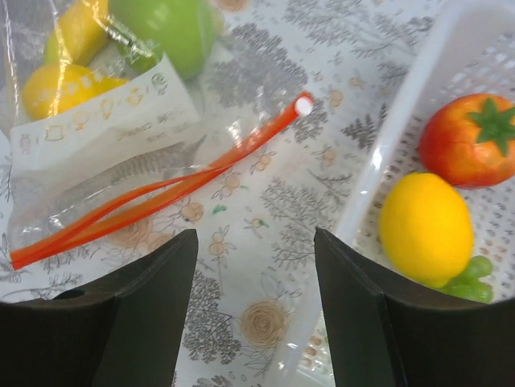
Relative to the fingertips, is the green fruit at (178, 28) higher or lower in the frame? higher
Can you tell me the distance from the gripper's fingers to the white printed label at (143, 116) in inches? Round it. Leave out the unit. 5
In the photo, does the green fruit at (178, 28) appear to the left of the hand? yes
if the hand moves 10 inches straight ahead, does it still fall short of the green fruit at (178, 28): no
